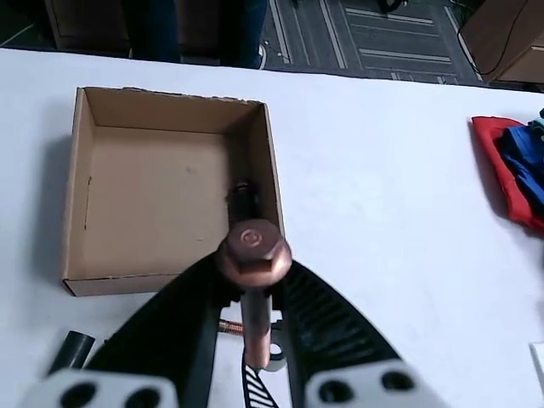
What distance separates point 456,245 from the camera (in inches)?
16.59

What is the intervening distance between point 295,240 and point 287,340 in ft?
0.904

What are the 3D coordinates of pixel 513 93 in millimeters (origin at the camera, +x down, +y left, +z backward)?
(-173, -373, -595)

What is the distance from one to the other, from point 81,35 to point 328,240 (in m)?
1.246

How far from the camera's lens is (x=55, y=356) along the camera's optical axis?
0.912ft

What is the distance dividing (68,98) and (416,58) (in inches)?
70.47

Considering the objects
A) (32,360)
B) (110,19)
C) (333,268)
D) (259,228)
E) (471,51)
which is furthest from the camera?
(471,51)

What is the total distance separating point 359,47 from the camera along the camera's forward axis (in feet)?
5.746

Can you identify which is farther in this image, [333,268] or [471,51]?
[471,51]

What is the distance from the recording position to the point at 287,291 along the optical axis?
4.31 inches

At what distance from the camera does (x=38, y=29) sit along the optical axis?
130.6 cm

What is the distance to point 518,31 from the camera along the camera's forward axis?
5.343ft

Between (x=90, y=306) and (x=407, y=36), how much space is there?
200.2 cm

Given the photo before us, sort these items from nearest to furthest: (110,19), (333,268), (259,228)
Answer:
(259,228), (333,268), (110,19)

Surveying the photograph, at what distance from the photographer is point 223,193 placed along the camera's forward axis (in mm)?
376

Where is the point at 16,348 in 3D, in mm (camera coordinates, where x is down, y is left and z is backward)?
(101, 180, -271)

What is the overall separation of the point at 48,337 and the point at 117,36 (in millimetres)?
1226

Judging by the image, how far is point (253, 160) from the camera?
1.285 ft

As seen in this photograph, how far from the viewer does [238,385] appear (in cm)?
29.5

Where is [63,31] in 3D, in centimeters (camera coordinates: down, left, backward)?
(-55.6, 66.5, -123.0)

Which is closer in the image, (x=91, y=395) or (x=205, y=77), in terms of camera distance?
(x=91, y=395)

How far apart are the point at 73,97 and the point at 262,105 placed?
7.33 inches

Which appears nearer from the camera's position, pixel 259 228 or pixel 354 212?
pixel 259 228
